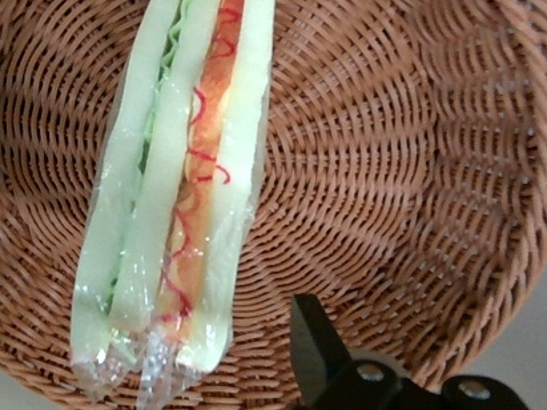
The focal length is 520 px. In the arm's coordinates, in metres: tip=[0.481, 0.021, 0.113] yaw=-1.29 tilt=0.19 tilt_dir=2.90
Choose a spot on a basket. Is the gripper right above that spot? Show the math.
Basket: at (417, 144)
Where the gripper would land: (168, 301)
Offset right in the picture ≈ 0.103 m
Offset up in the picture ≈ 0.019 m
Picture right, in the arm's axes = (cos(yaw), sin(yaw)) = (cos(-1.29), sin(-1.29)) = (0.277, -0.961)
Picture up, in the arm's axes = (-sin(yaw), cos(yaw)) = (0.961, 0.277)
Move = offset right × picture right + offset up × picture up = 0.103 × (0.277, -0.961) + 0.019 × (0.961, 0.277) = (0.047, -0.094) m
New position = tip + move = (0.481, 0.021) + (0.047, -0.094) = (0.528, -0.073) m
Distance to move = √(0.047² + (-0.094)²) = 0.105 m
Lined up (within 0.02 m)? 0.105 ≥ 0.02, so no
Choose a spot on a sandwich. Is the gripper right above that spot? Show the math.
Sandwich: at (179, 208)
Where the gripper would land: (168, 301)
Offset right in the picture ≈ 0.003 m
Offset up in the picture ≈ 0.027 m
Picture right, in the arm's axes = (cos(yaw), sin(yaw)) = (cos(-1.29), sin(-1.29)) = (0.277, -0.961)
Picture up, in the arm's axes = (-sin(yaw), cos(yaw)) = (0.961, 0.277)
Move = offset right × picture right + offset up × picture up = 0.003 × (0.277, -0.961) + 0.027 × (0.961, 0.277) = (0.027, 0.005) m
New position = tip + move = (0.481, 0.021) + (0.027, 0.005) = (0.508, 0.026) m
Distance to move = √(0.027² + 0.005²) = 0.027 m
Lined up (within 0.02 m)? 0.027 ≥ 0.02, so no
